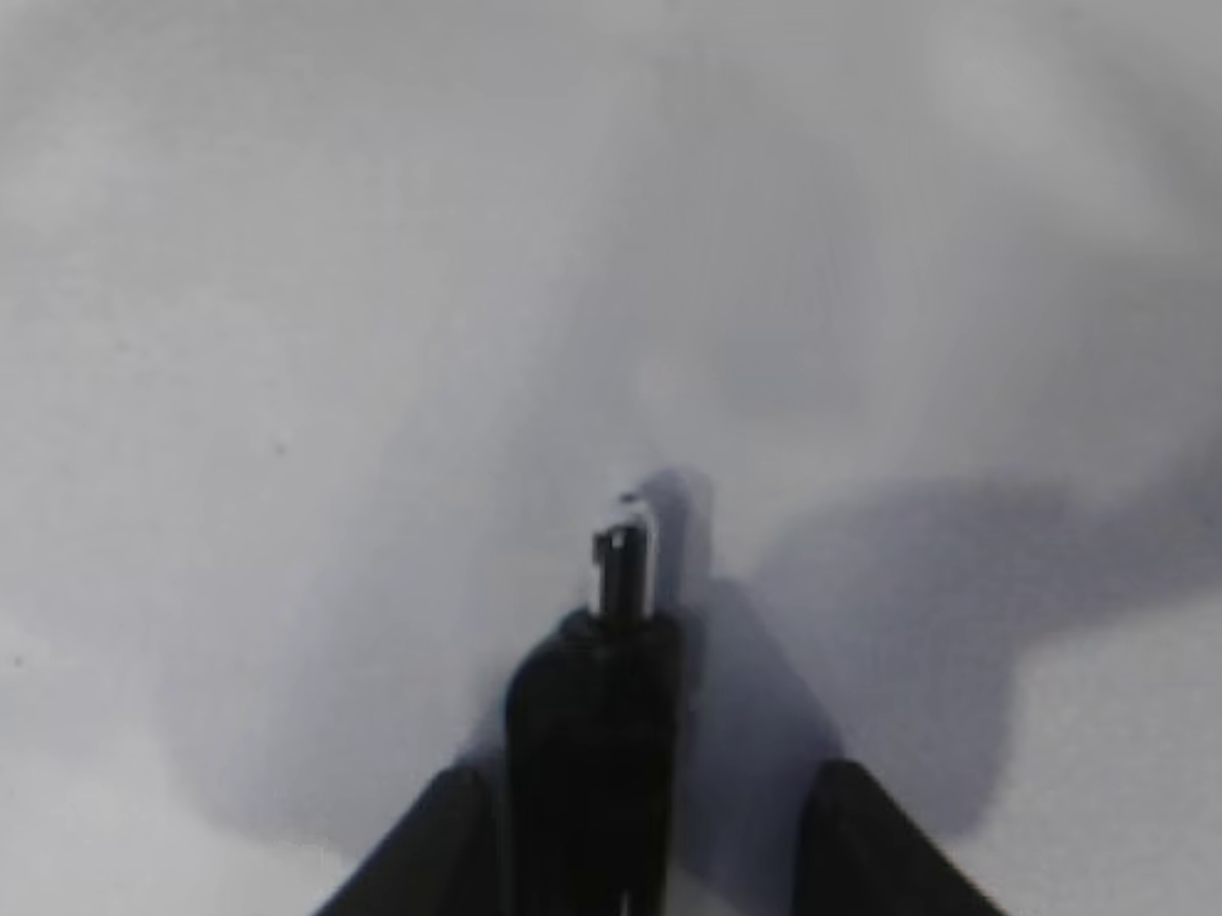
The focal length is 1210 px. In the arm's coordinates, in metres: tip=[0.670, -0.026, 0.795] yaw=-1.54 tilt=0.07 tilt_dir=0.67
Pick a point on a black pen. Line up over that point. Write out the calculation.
Black pen: pixel (593, 867)
Spot straight below the gripper: (639, 799)
Offset right in the image ≈ -0.004 m
Offset up in the image ≈ 0.000 m
Image right, in the arm's axes = (cos(yaw), sin(yaw)) = (cos(-1.54), sin(-1.54)) = (0.031, -1.000)
Image up, in the arm's axes = (-sin(yaw), cos(yaw)) = (1.000, 0.031)
Move = offset right × image right + offset up × image up = -0.004 × (0.031, -1.000) + 0.000 × (1.000, 0.031) = (0.000, 0.004) m
Target = tip + move = (0.670, -0.026) + (0.000, 0.004) = (0.670, -0.022) m
Distance to move = √(0.000² + 0.004²) = 0.004 m
Lined up before the move (within 0.02 m)? 0.004 < 0.02, so yes
